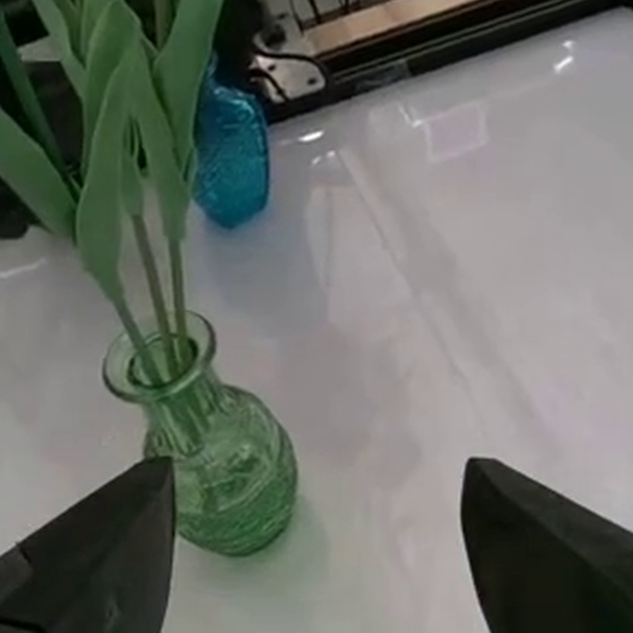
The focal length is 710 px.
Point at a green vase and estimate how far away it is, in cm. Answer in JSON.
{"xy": [215, 431], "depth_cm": 32.3}
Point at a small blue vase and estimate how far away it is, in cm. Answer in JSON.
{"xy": [234, 156], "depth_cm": 52.9}
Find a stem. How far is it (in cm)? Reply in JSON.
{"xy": [162, 319], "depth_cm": 30.0}
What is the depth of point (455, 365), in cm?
42.1
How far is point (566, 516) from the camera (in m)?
0.08
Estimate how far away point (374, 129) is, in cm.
61.8
